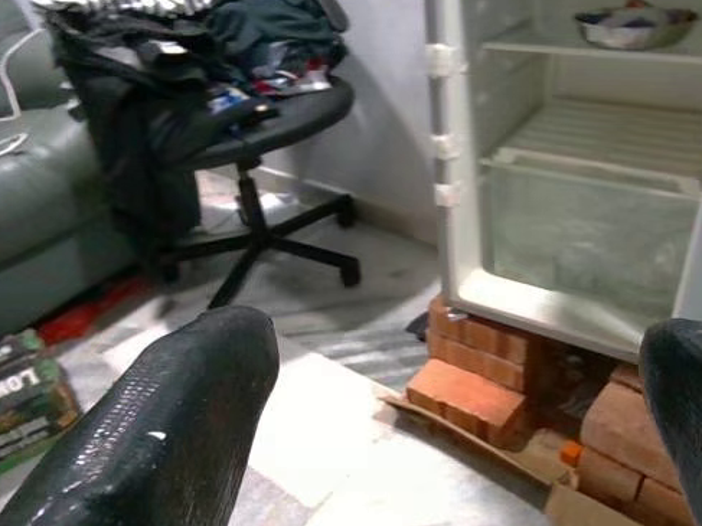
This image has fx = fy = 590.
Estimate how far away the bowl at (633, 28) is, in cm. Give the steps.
True size ≈ 13.5 cm
Opposite edges: (578, 28), (692, 28)
Size in pixels = 692 - 578 = 114 px
Depth = focal length × true size / size in pixels = 590 × 13.5 / 114 = 69.9 cm
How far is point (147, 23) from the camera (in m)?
1.02
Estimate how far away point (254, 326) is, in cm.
9.1
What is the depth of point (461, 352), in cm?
101.8
